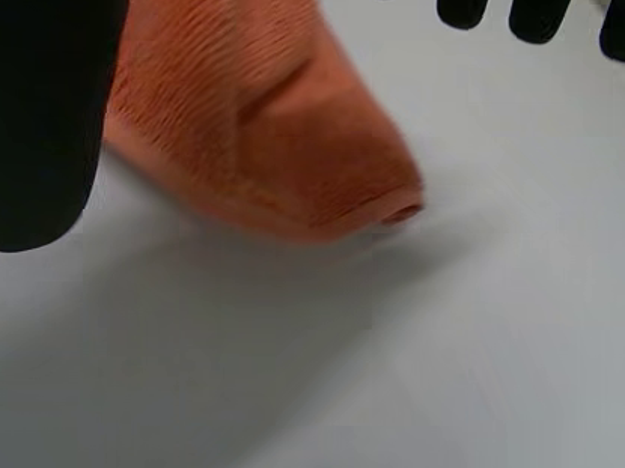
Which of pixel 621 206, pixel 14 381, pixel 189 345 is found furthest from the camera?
pixel 621 206

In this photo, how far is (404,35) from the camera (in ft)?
1.078

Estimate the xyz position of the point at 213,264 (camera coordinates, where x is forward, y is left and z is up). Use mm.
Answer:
(191, 31, -9)

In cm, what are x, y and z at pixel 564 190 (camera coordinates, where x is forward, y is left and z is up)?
(33.2, -14.6, 2.5)

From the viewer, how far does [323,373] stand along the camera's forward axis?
7.45 inches

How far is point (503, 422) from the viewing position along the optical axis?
0.708 ft

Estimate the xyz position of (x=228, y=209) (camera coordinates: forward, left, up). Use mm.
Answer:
(193, 27, 8)

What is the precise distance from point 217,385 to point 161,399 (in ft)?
0.052

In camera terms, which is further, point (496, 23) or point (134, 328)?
point (496, 23)

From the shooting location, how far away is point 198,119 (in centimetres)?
18.8

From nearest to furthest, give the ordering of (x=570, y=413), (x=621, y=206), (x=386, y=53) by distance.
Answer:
1. (x=570, y=413)
2. (x=386, y=53)
3. (x=621, y=206)

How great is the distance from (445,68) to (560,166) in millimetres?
93

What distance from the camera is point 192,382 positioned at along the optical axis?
168 millimetres

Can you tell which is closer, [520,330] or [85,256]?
[85,256]

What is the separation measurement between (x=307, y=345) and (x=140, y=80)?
0.322ft

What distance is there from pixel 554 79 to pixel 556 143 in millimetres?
85

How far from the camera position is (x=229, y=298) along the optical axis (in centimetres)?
18.7

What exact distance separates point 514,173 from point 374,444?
18.4 centimetres

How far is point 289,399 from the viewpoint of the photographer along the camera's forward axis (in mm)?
179

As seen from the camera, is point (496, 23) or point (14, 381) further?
point (496, 23)

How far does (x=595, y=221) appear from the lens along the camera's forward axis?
13.09 inches

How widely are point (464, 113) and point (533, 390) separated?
154 millimetres

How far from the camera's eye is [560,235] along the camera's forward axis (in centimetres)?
30.5
